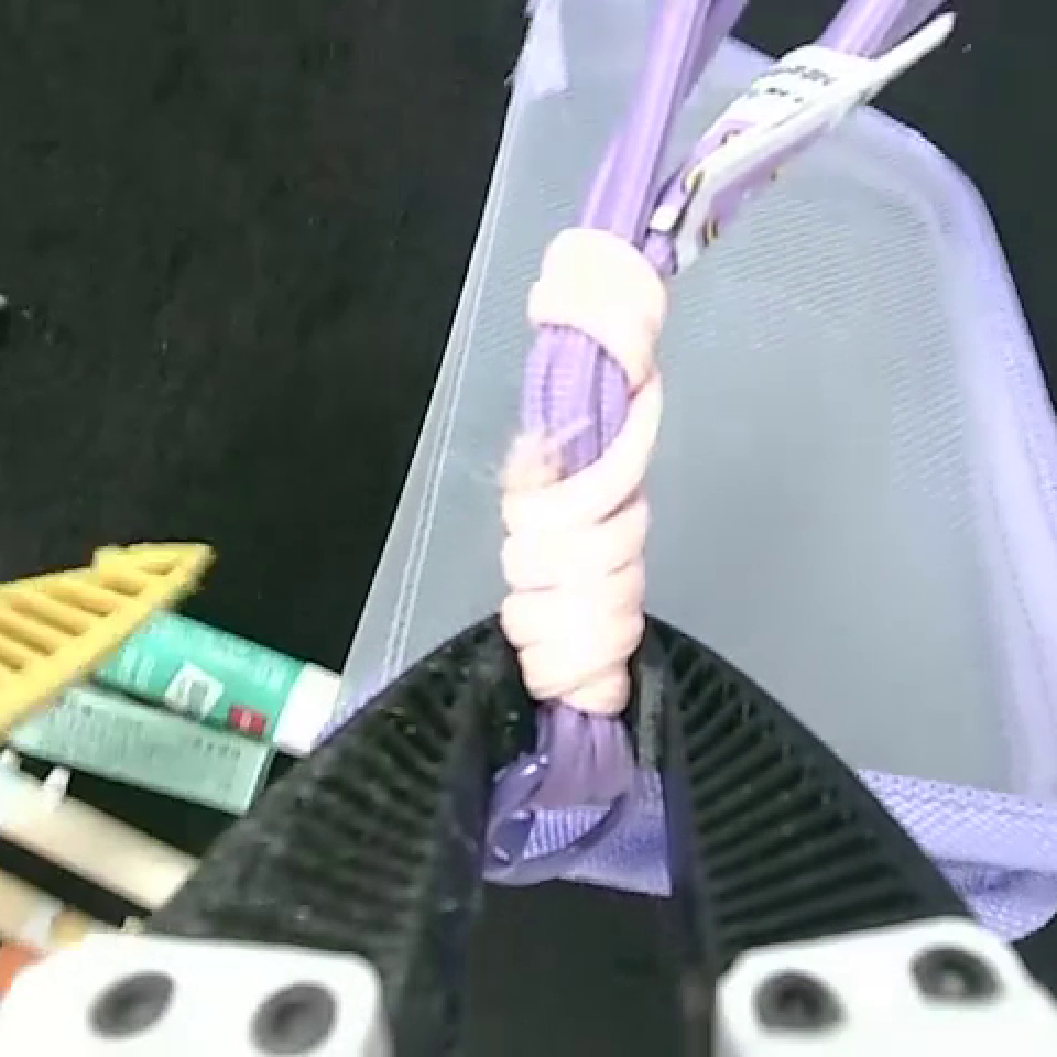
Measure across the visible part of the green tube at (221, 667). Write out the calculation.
Real span ≈ 2.1 cm
Opposite edges: (202, 720), (233, 638)
Span in the image = √((233 - 202)² + (720 - 638)²) = 88 px
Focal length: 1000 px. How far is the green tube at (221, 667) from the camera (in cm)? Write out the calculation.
Depth = focal length · real span / span in the image = 1000 · 2.1 / 88 = 23.9 cm
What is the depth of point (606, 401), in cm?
11.0
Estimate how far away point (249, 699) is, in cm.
24.1
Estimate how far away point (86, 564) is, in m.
0.247
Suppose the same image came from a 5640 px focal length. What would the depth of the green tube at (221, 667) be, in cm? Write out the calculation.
Depth = focal length · real span / span in the image = 5640 · 2.1 / 88 = 134.6 cm
